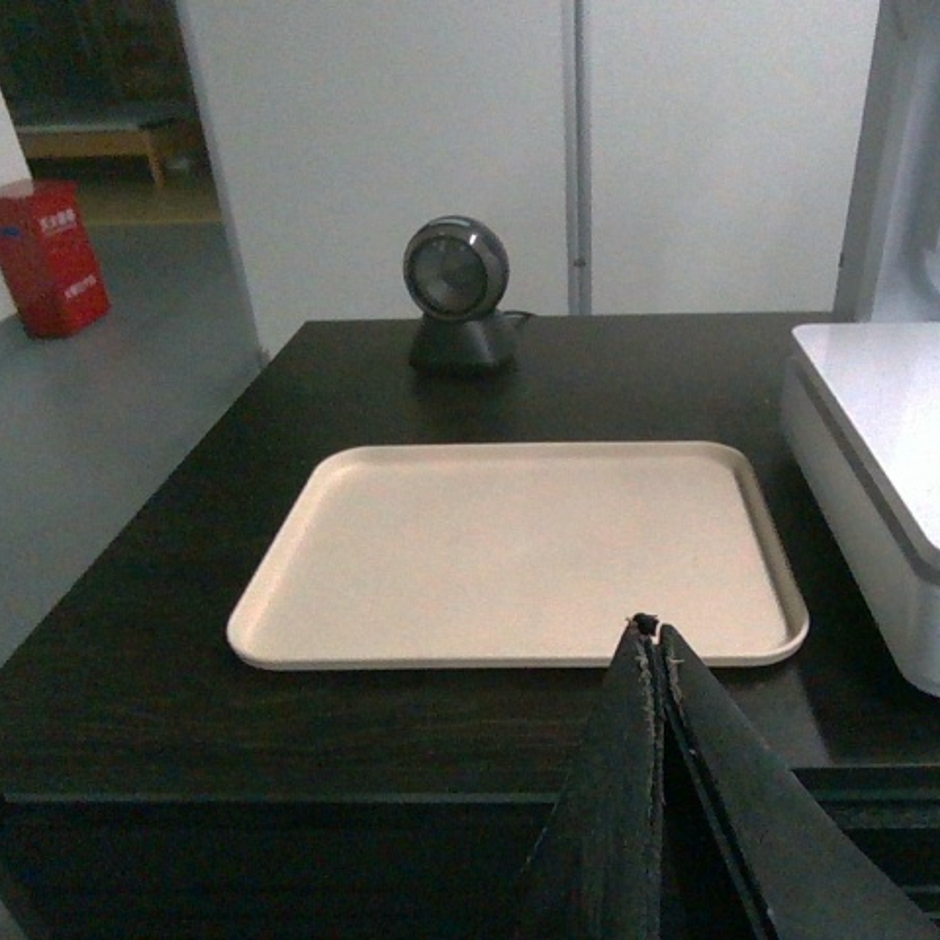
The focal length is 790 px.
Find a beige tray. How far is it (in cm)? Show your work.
Location: (443, 557)
Edge pixels: (264, 557), (781, 553)
Apparent size = sqrt((781 - 264)^2 + (557 - 553)^2) = 517 px
Actual size: about 29.9 cm
Distance from the camera = focal length * actual size / apparent size = 790 * 29.9 / 517 = 45.7 cm
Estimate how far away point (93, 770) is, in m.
0.35
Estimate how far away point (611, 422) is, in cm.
62.4
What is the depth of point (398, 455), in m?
0.57
